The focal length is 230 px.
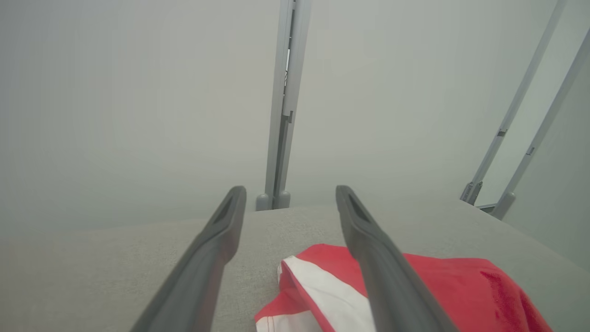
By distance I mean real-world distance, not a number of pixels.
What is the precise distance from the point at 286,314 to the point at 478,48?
3.253 ft

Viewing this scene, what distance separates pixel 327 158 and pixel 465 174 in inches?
29.66

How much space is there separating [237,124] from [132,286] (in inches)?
16.98

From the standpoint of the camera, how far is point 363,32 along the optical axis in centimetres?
59.4

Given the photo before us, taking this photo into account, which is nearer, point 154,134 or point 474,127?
point 154,134

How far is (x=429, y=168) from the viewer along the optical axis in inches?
36.93

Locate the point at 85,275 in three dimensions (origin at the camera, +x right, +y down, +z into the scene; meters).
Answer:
(-0.245, 0.115, 0.255)

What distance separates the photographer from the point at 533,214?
932 mm

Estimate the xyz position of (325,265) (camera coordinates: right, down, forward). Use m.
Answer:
(0.034, 0.098, 0.251)

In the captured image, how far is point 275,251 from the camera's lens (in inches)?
12.74

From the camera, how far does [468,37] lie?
700mm

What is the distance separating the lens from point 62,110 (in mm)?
449

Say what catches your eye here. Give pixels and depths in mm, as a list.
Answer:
- garment (460, 286): 185 mm

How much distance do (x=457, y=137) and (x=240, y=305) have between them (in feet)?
3.365

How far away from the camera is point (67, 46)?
16.06 inches

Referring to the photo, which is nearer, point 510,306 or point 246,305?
point 510,306

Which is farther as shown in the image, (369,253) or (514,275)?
(514,275)

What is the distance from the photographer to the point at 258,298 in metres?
0.253
